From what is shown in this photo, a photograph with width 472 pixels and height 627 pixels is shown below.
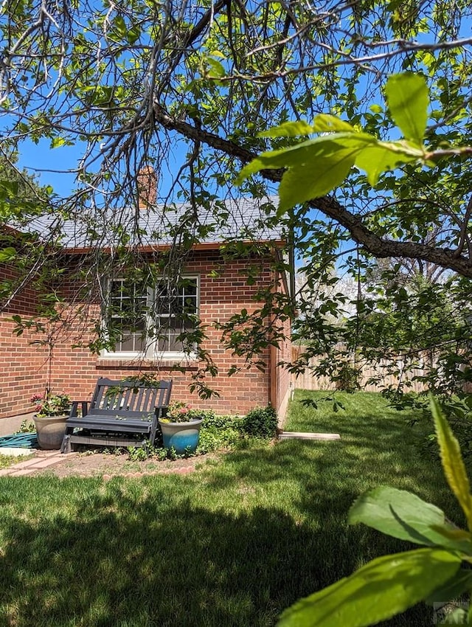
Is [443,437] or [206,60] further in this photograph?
[206,60]

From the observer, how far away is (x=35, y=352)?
8180 mm

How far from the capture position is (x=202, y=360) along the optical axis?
3.11m

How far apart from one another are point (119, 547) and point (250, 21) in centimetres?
449

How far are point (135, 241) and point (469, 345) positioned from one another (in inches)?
111

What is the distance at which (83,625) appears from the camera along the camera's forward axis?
2.61 metres

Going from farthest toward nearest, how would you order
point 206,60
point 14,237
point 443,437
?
point 14,237, point 206,60, point 443,437

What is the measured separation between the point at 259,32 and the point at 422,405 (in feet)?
10.3

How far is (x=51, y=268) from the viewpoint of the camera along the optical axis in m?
3.27

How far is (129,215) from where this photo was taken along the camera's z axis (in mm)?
3740

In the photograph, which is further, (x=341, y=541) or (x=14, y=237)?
(x=341, y=541)

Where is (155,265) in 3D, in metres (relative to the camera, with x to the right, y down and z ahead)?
(-0.62, -0.38, 3.22)

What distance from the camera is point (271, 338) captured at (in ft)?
10.7

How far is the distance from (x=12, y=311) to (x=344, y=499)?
6.32 meters

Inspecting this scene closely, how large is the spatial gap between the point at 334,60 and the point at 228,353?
16.6ft

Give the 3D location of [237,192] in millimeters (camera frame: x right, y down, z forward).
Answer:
(11, -1183, 4062)

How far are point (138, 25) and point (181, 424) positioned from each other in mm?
5318

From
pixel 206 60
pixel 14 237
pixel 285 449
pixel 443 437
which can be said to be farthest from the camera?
pixel 285 449

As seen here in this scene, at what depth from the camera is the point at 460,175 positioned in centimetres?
354

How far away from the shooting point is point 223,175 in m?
3.58

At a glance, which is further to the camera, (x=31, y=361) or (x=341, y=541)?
(x=31, y=361)

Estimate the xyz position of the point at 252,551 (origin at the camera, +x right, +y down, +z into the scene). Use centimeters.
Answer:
(14, 200, 348)

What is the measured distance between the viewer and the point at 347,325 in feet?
10.6
